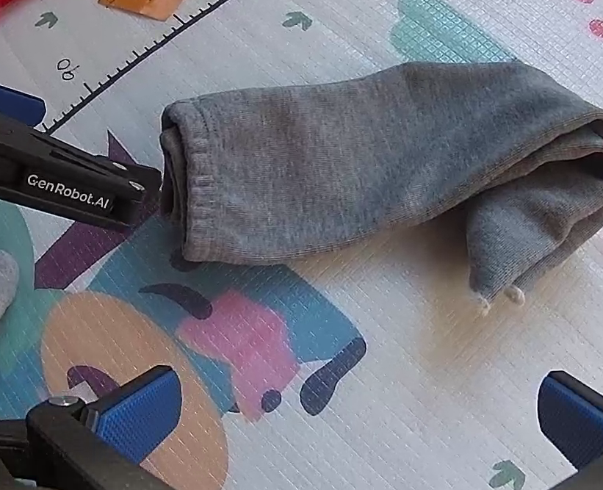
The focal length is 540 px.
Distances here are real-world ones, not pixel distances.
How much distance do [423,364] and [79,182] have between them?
0.256 meters

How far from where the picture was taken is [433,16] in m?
0.457

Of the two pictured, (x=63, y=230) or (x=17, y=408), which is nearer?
(x=17, y=408)

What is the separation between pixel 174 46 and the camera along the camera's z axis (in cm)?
45.4

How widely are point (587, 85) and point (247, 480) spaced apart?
428 mm

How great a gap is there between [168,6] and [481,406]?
0.432m

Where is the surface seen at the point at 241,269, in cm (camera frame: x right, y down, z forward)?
(-4.2, 1.7, 38.6)

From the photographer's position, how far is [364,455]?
0.341 m

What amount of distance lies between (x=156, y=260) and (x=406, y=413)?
0.205 metres

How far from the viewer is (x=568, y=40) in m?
0.448

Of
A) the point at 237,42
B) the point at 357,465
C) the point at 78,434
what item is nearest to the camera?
the point at 78,434

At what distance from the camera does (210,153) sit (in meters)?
0.344

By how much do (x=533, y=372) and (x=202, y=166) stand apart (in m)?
0.263

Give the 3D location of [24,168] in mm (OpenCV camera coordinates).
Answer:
(-100, -27, 178)

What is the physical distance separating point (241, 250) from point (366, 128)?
129mm

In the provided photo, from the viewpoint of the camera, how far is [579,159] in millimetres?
334

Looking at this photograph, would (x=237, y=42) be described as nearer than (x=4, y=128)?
No

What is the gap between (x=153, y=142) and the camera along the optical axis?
424mm

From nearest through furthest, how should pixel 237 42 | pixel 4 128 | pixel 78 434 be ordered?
pixel 78 434 → pixel 4 128 → pixel 237 42

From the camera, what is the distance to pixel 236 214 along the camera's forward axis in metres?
0.357

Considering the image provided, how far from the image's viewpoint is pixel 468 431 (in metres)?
0.343

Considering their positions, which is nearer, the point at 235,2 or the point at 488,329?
the point at 488,329

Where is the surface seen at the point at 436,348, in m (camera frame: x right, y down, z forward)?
(0.091, 0.071, 0.362)
